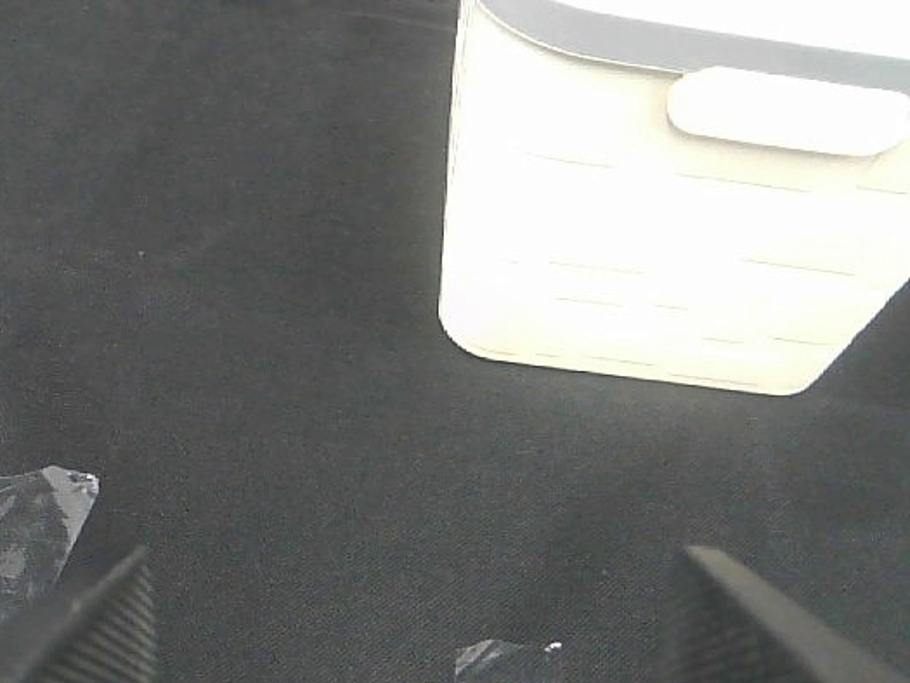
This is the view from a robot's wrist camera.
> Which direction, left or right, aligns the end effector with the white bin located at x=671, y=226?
right
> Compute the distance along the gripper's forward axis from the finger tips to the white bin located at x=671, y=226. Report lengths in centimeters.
27
